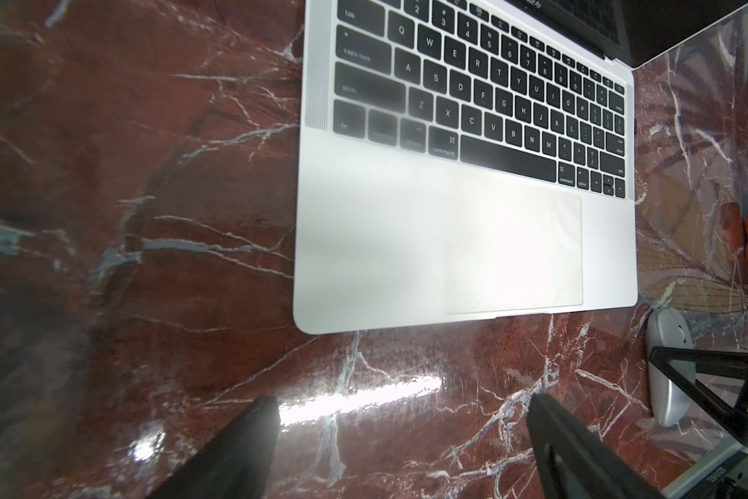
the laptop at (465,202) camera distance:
7.0 in
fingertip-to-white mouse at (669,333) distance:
13.3 in
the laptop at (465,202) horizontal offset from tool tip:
right 1.6 in
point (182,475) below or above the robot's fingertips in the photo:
below
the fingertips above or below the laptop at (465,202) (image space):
below
